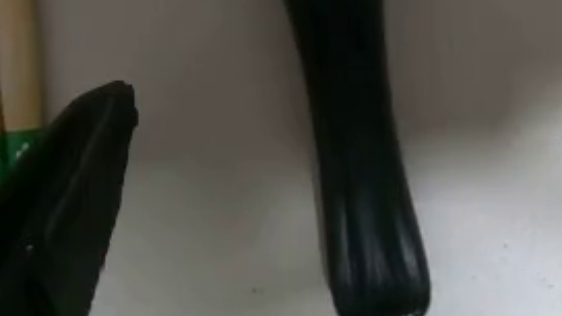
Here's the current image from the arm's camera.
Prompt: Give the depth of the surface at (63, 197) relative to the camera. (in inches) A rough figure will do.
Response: 4 in.

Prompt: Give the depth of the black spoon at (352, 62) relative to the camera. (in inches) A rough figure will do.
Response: 5 in.

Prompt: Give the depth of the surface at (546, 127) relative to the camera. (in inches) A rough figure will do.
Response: 6 in.

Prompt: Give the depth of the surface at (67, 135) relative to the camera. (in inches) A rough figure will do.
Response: 4 in.

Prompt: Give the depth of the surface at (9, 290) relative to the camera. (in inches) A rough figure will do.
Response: 3 in.

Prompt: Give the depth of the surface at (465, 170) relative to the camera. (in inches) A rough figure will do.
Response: 6 in.

